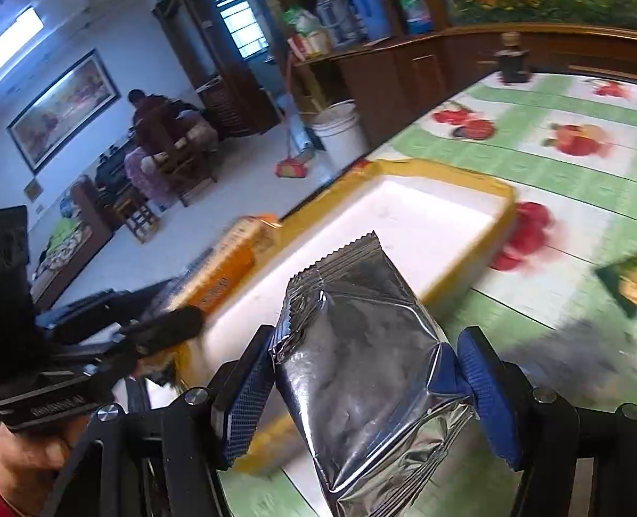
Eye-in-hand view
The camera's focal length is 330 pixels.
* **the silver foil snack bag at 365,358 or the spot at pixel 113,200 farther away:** The spot at pixel 113,200
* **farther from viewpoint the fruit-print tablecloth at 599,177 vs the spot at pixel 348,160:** The spot at pixel 348,160
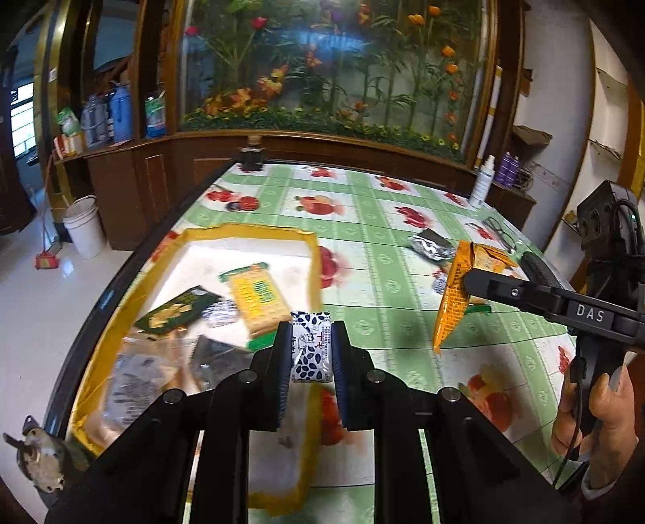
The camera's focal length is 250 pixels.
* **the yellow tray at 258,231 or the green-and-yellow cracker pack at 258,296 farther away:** The yellow tray
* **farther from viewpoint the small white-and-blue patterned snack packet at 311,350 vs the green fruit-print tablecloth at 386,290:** The green fruit-print tablecloth
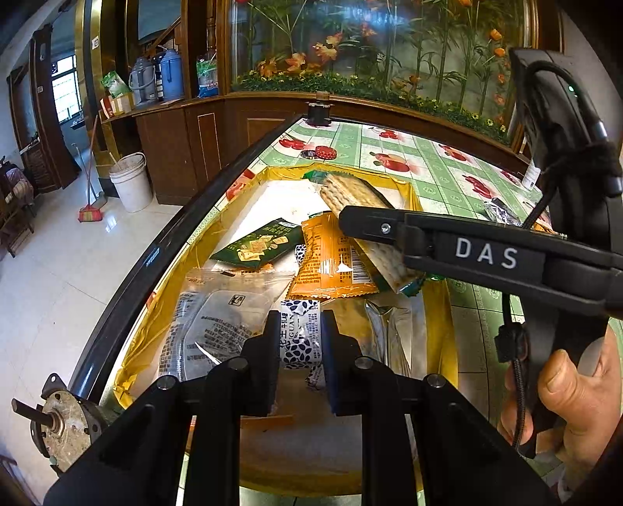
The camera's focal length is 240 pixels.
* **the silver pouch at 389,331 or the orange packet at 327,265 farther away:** The orange packet
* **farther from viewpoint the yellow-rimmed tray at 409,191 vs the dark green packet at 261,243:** The yellow-rimmed tray
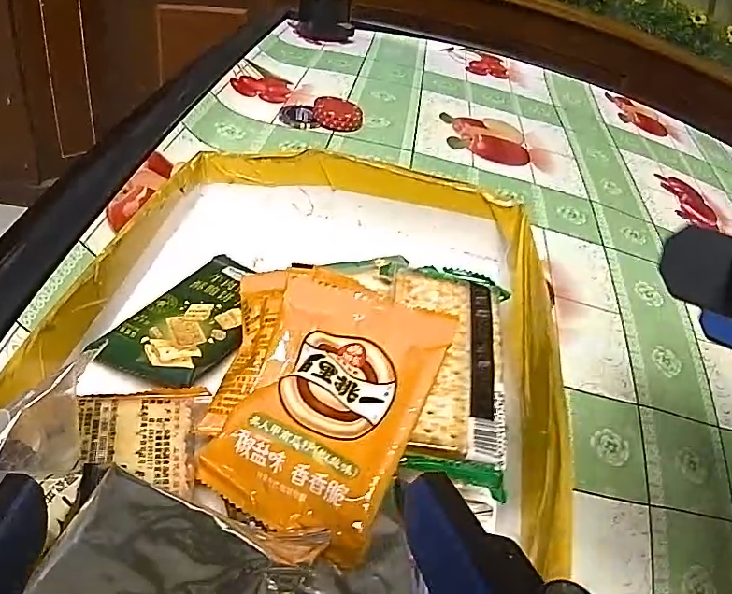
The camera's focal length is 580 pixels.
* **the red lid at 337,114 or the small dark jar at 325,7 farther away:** The small dark jar
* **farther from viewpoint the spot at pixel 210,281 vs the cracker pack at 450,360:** The spot at pixel 210,281
